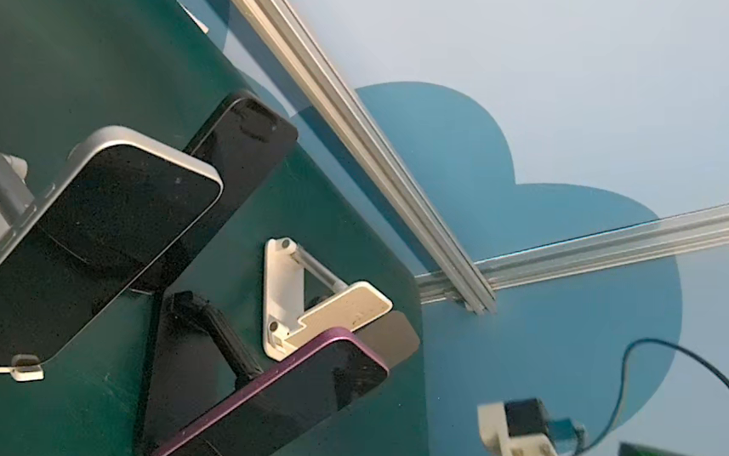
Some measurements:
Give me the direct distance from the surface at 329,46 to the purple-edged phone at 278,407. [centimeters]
Just about 35.9 centimeters.
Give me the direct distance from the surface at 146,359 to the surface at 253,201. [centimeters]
Just about 20.5 centimeters.
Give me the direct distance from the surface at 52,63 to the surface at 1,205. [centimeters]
Just about 14.6 centimeters.
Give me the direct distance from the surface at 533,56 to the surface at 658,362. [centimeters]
Just about 40.5 centimeters.
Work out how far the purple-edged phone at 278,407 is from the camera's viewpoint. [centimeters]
That's 32.9 centimeters.
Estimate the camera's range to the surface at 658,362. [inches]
The depth is 31.4 inches.
